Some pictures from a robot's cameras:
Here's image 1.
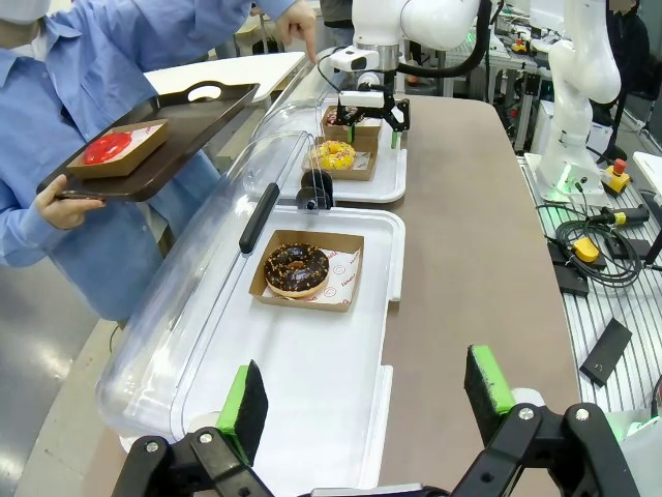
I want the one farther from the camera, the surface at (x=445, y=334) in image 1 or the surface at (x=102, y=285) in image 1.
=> The surface at (x=102, y=285) in image 1
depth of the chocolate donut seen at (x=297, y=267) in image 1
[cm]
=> Approx. 54.3cm
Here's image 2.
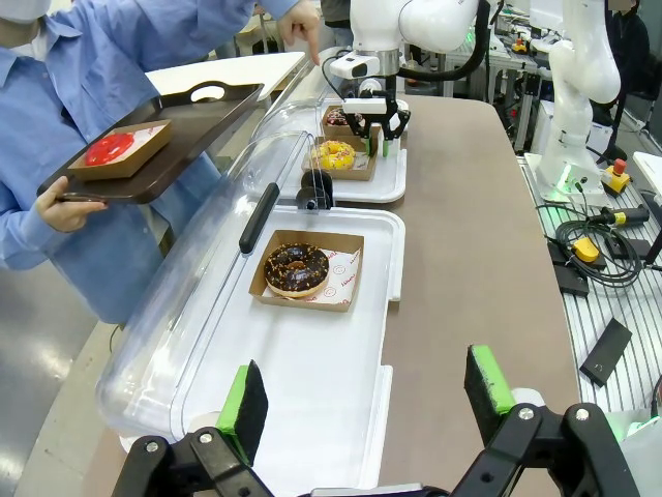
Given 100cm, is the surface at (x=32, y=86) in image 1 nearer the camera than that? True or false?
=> True
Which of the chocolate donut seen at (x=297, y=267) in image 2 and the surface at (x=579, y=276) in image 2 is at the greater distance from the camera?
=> The surface at (x=579, y=276) in image 2
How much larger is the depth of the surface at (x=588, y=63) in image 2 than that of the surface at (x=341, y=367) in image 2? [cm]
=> Approx. 17.7cm
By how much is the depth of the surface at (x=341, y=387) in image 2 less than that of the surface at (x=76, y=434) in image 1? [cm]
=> 76.4cm
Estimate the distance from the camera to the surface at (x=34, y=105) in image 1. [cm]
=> Approx. 42.5cm
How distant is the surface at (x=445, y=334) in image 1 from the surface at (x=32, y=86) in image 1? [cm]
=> Approx. 73.5cm
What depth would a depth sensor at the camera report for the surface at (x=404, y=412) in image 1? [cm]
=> Approx. 41.5cm
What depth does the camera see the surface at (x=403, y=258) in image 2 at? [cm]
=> Approx. 60.8cm
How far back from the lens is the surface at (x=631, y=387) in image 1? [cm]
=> Approx. 50.1cm
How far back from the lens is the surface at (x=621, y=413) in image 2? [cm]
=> Approx. 46.2cm
